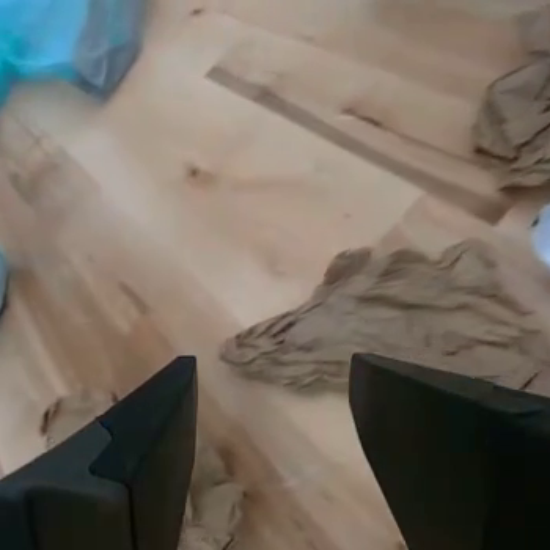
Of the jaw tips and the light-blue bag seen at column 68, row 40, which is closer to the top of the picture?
The light-blue bag seen at column 68, row 40.

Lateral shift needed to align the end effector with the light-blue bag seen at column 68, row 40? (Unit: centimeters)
11.9 centimeters to the left.

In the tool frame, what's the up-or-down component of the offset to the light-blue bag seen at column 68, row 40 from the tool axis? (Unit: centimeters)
9.2 centimeters up.

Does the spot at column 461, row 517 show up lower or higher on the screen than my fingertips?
Lower.

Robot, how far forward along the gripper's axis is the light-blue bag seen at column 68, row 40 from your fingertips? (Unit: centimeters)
28.7 centimeters.

